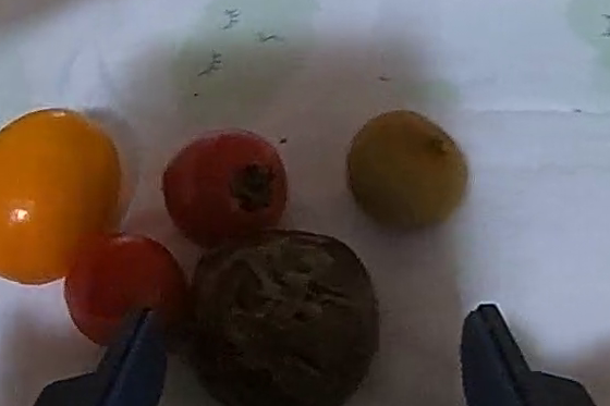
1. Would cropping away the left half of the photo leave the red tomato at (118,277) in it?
no
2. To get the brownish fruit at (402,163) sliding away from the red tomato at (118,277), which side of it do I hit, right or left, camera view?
left
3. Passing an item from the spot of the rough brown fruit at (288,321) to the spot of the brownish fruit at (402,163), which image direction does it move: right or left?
right
